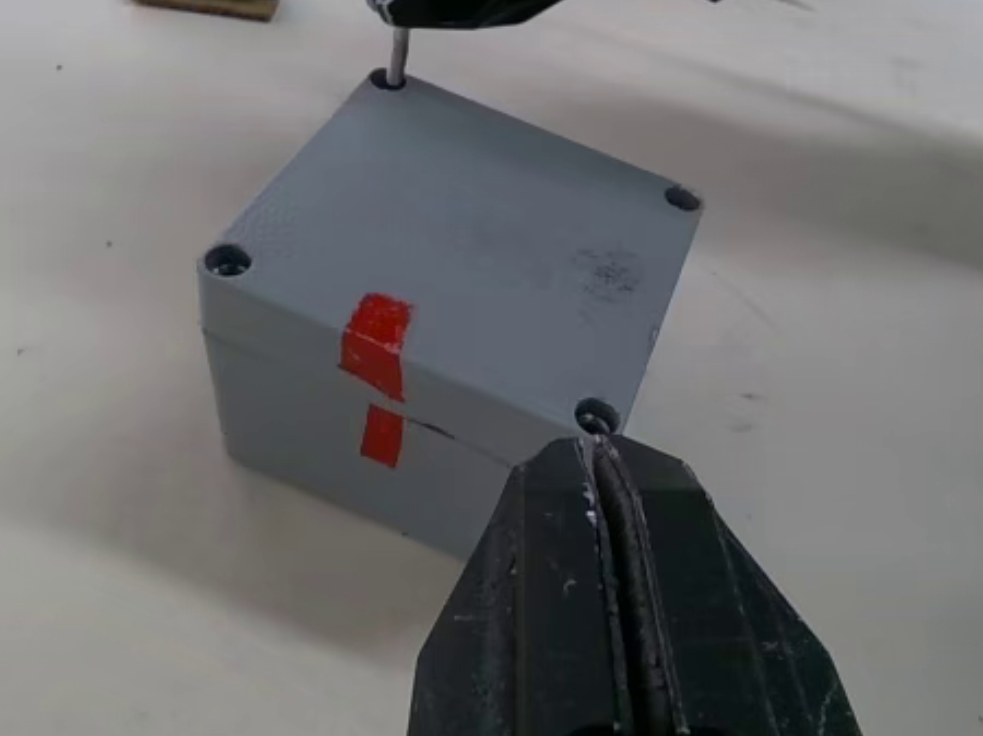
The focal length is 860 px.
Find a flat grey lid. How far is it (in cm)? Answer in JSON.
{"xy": [464, 247], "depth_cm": 15.6}
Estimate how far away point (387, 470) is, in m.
0.163
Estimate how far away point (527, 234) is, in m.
0.161
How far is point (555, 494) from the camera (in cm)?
7.9
